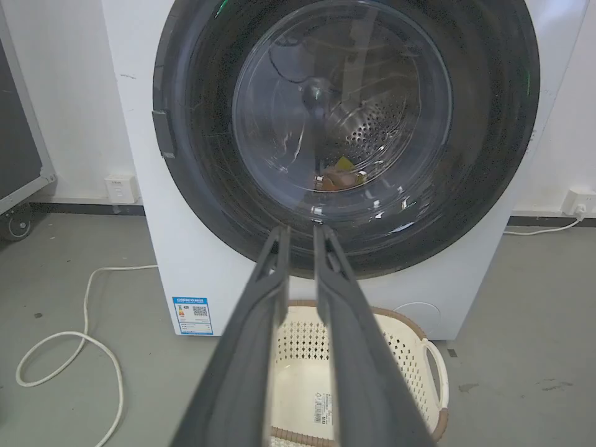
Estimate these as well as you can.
How far from the camera would you say the spot at pixel <74, 297> is (millimeters)?
=> The camera is separated from the spot at pixel <74, 297> by 795 mm.
In terms of depth, which comes first from the camera: the spot at pixel <342, 83> or the spot at pixel <26, 194>?
=> Depth-wise, of the spot at pixel <342, 83> and the spot at pixel <26, 194>, the nearer is the spot at pixel <342, 83>.
please estimate depth for the door at pixel <501, 124>
Give it in millimeters.
=> From the look of it, the door at pixel <501, 124> is 384 mm from the camera.
